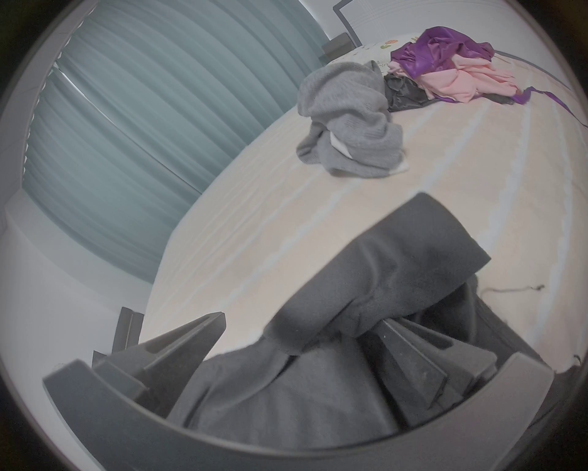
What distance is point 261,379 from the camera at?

The camera is 4.6 inches from point 261,379.

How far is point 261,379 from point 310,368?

Just about 2.1 inches.

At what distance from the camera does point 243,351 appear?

That's 5.6 inches.

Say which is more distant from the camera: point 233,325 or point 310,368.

Point 233,325 is the farther one.

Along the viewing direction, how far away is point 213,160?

Looks like 45.1 inches.

